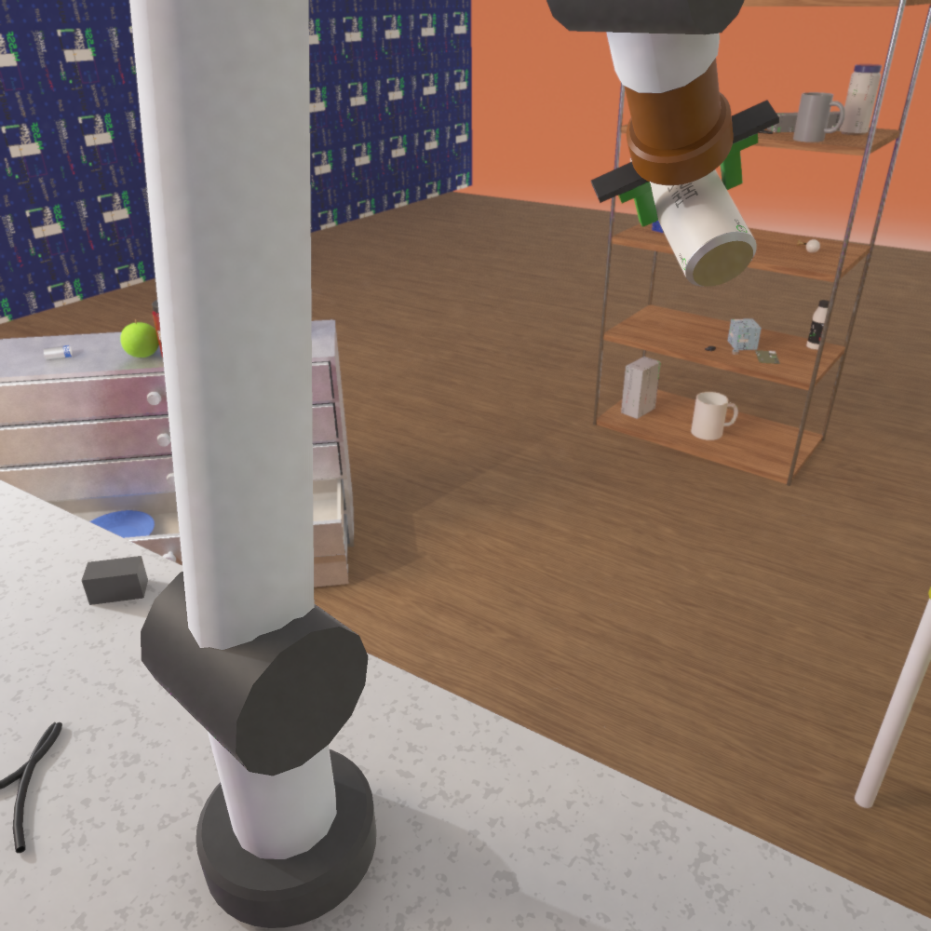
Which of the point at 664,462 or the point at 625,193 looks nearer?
the point at 625,193

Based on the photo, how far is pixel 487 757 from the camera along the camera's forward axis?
0.570m

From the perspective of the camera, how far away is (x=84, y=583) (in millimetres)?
705

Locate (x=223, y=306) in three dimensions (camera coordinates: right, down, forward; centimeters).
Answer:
(-9.5, -6.3, 31.3)

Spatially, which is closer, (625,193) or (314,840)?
(314,840)

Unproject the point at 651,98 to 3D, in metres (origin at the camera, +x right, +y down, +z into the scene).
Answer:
(0.116, -0.229, 0.494)

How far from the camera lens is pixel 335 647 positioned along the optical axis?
40.4 cm

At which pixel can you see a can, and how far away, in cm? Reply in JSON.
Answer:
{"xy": [705, 230], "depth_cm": 56.3}

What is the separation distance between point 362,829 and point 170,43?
426 millimetres

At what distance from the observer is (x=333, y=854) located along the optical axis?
1.542 feet

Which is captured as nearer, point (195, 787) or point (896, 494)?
point (195, 787)

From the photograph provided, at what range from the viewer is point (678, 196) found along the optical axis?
1.921 ft

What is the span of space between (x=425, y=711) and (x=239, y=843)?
17.2 centimetres

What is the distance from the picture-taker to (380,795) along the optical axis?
21.43 inches

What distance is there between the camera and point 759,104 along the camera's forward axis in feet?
1.822

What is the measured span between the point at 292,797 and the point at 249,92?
0.359m

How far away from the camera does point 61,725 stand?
1.952 ft

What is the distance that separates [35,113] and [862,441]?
3269 millimetres
